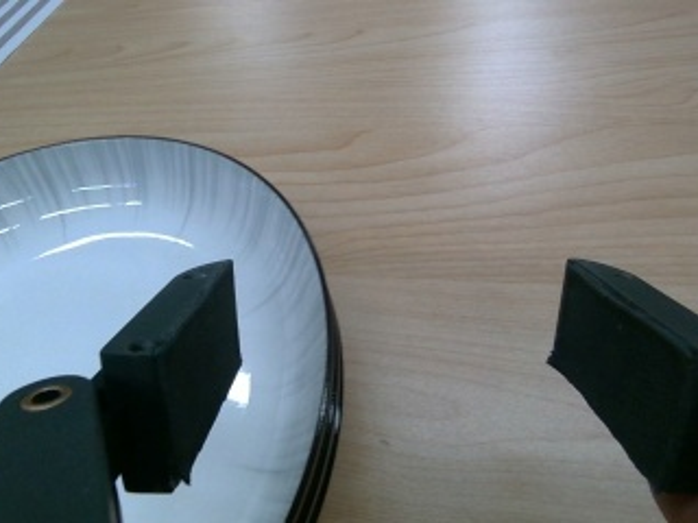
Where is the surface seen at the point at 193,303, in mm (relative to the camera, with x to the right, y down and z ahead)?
(-26, 7, 79)

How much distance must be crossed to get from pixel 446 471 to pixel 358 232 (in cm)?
9.6

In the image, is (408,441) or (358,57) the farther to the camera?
(358,57)

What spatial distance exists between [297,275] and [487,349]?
67 millimetres

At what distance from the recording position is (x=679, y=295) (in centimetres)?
15.6

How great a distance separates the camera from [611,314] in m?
0.08

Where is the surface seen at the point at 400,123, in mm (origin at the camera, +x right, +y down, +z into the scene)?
(25, -68, 231)

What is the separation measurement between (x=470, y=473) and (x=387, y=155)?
0.14m

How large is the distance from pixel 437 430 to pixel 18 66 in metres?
0.37

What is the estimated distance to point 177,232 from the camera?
18.0 cm

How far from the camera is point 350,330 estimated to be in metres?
0.17

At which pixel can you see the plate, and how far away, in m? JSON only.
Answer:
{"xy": [62, 295], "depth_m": 0.180}

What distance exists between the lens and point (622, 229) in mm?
174

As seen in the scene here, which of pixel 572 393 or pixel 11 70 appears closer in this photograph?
pixel 572 393

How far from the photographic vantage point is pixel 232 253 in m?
0.17

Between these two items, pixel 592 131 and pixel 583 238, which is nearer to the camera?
pixel 583 238

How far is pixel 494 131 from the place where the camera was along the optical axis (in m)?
0.22

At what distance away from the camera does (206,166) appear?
0.17 m
